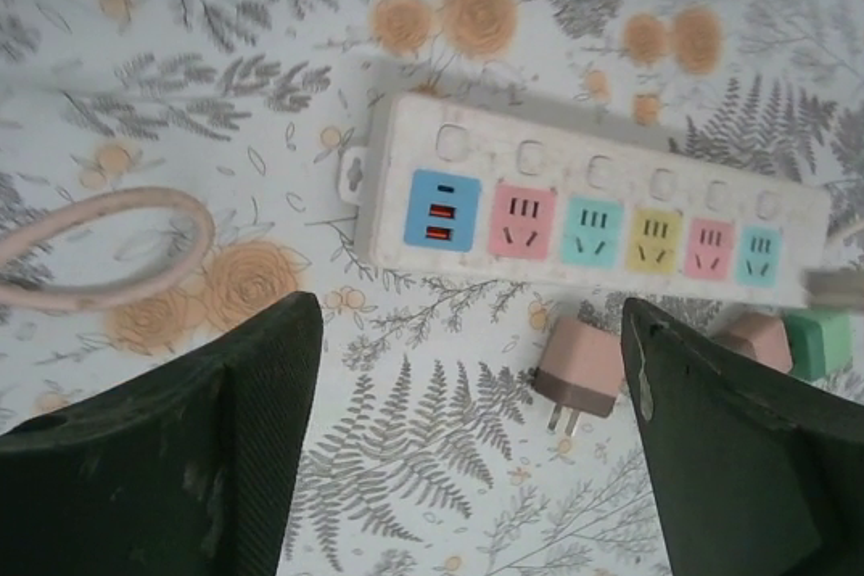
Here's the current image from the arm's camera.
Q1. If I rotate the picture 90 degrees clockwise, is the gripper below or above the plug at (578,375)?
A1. Above

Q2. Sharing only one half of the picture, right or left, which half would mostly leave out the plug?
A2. Left

